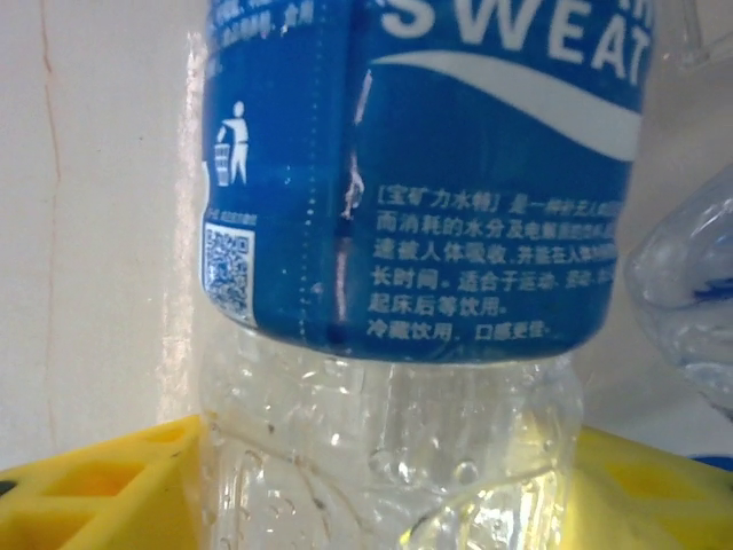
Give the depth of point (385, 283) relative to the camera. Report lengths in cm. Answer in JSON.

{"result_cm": 6.7}

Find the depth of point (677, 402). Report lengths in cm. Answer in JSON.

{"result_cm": 11.4}

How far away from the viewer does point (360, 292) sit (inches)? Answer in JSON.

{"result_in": 2.7}

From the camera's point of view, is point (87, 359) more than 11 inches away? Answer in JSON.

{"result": false}

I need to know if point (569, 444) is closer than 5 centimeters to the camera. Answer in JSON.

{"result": false}

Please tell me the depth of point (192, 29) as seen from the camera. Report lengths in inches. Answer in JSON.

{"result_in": 4.0}

